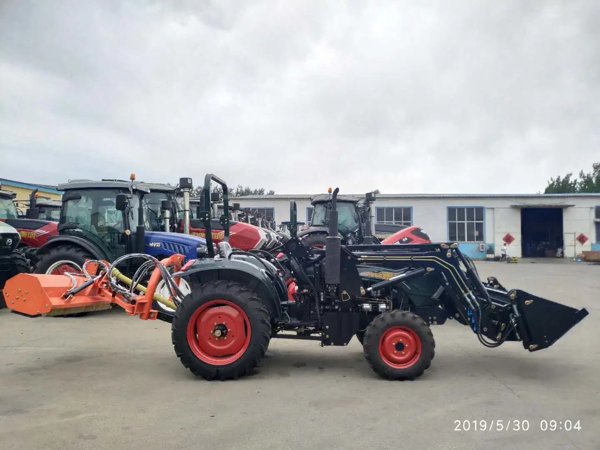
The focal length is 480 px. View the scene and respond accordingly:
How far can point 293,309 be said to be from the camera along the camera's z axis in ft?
17.9

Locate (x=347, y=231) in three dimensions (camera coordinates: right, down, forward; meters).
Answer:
(1.19, 0.15, 12.03)

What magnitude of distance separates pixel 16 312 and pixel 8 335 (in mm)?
2217

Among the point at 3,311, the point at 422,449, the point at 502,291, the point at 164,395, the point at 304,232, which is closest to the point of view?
the point at 422,449

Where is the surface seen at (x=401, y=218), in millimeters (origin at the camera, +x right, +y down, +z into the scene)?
(6109, -389, 28750)

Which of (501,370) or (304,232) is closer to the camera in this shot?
(501,370)

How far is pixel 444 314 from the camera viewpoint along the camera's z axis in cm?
540

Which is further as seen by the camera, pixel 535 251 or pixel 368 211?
pixel 535 251

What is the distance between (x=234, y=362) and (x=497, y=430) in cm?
252

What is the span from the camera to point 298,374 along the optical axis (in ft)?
17.0

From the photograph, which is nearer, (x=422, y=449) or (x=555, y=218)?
(x=422, y=449)

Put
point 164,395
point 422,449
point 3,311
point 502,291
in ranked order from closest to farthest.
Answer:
point 422,449, point 164,395, point 502,291, point 3,311

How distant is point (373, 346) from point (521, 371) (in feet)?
5.71

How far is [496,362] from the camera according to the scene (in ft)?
18.4

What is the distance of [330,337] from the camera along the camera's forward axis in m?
5.16

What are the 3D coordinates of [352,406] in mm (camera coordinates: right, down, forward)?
(456, 1585, 4160)

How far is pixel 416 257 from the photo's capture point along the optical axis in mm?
5320

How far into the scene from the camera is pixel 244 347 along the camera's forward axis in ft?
16.3

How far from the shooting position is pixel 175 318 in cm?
498

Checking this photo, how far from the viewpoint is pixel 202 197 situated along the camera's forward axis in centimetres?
631

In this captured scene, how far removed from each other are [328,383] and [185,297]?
5.67ft

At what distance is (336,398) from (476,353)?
2.52 metres

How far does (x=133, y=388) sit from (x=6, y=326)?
14.3ft
